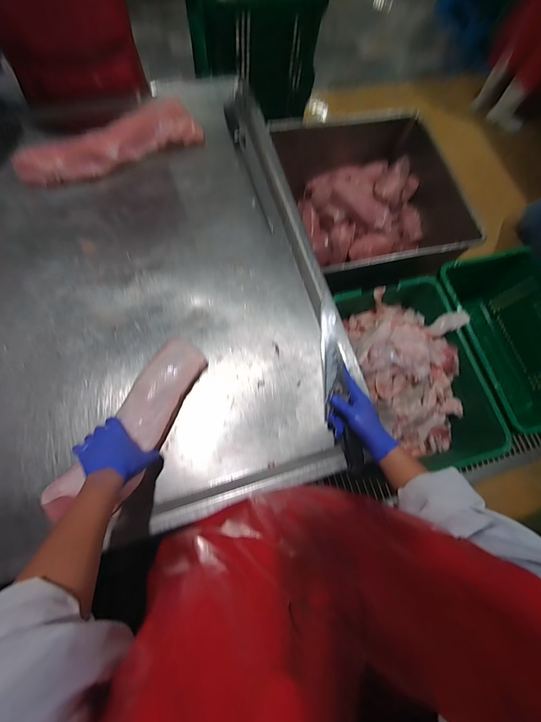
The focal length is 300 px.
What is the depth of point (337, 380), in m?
0.582
